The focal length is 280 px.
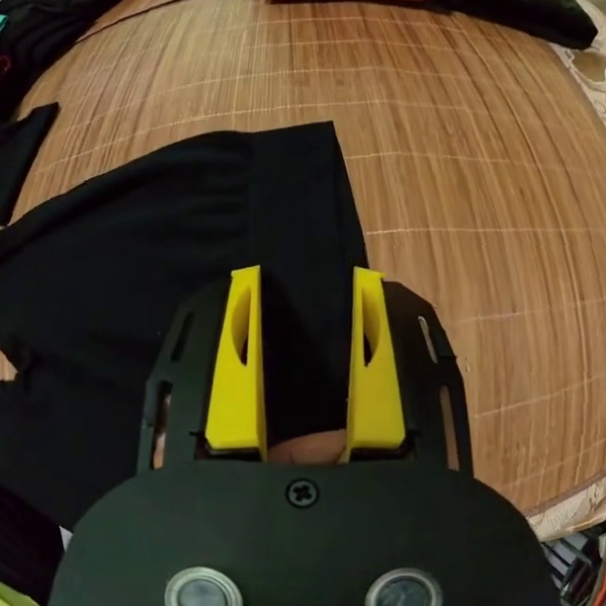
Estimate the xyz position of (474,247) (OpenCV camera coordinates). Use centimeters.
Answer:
(14.4, -4.5, 20.2)

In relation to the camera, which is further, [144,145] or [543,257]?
[144,145]

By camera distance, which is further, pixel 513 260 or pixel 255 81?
pixel 255 81

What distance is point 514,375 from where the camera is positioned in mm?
185

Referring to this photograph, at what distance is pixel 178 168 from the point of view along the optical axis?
0.729 ft

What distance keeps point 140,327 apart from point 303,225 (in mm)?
154

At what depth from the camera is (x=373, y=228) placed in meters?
0.211

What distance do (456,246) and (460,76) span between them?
0.779ft

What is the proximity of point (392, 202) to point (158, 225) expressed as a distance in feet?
0.675

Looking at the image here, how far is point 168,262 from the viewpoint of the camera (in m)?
0.210

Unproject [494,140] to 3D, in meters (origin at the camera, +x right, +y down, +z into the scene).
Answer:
(0.203, -0.167, 0.215)

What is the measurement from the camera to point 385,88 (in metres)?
0.231

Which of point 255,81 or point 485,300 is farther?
point 255,81

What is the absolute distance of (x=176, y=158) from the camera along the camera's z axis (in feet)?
0.721

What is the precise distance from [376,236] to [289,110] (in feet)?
0.522

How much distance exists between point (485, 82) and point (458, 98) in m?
0.070

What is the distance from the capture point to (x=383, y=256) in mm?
207

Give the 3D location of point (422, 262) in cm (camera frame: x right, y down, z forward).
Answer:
(9.5, -3.1, 20.4)

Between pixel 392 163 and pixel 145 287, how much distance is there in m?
0.239

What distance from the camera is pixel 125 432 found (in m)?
0.196

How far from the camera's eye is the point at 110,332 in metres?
0.202
